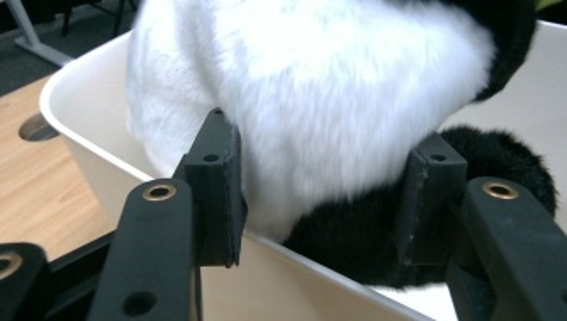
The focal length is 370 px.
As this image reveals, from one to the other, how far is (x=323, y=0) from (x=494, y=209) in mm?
66

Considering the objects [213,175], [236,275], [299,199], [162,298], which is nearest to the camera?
[162,298]

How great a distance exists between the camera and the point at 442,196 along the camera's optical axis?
8.0cm

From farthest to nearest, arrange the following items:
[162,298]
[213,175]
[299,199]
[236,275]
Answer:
[236,275], [299,199], [213,175], [162,298]

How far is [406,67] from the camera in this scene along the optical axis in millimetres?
92

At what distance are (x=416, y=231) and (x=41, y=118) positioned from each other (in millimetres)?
403

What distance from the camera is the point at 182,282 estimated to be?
5.4 cm

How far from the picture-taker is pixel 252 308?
0.149 metres

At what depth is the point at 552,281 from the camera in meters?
0.053

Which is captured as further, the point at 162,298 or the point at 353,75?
the point at 353,75

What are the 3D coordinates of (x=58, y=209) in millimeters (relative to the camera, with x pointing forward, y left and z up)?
(286, 173, -38)

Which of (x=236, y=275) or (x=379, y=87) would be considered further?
(x=236, y=275)

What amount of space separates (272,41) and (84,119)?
0.126 m

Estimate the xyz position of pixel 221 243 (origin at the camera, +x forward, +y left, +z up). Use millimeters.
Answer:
(85, 14, -19)

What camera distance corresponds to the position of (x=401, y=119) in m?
0.092

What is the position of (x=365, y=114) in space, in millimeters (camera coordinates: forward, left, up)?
(92, -21, 12)

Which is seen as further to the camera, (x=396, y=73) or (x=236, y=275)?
(x=236, y=275)

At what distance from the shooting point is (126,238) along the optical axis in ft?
0.203

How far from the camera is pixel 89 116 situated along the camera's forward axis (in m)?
0.182

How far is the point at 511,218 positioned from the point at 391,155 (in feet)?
0.098

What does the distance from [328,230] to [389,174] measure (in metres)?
0.026

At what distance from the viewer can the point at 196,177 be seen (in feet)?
0.259

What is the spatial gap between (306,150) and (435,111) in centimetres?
3.4
